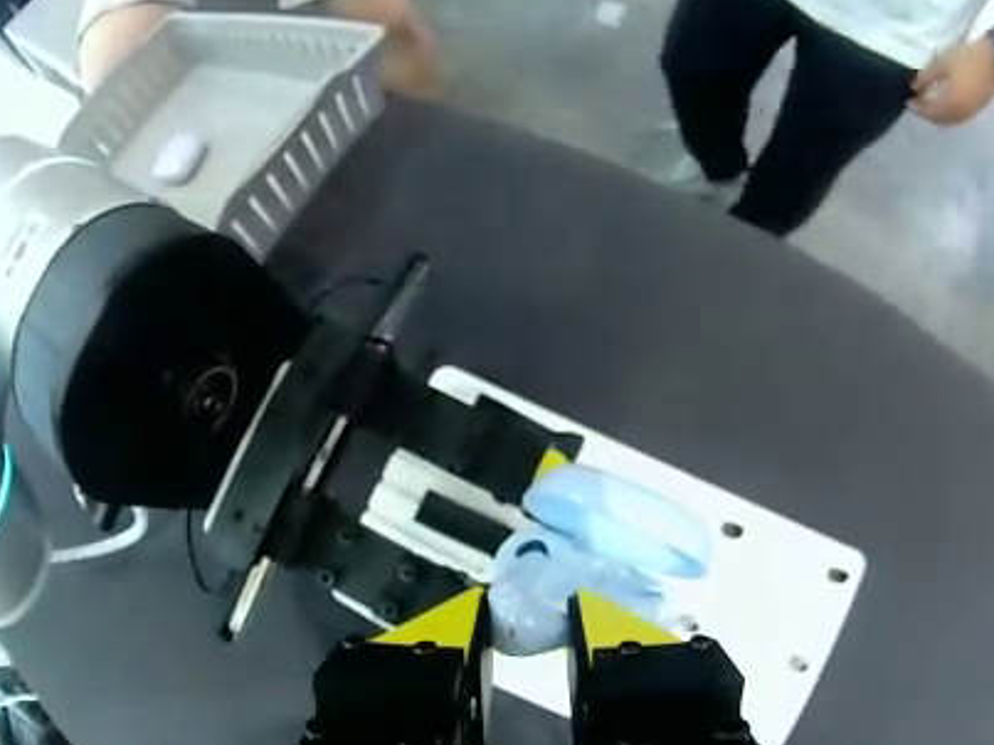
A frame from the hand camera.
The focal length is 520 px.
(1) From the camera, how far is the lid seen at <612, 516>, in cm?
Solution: 11.8 cm
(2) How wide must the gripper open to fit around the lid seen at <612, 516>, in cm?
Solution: 2.0 cm
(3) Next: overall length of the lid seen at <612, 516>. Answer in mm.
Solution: 45 mm
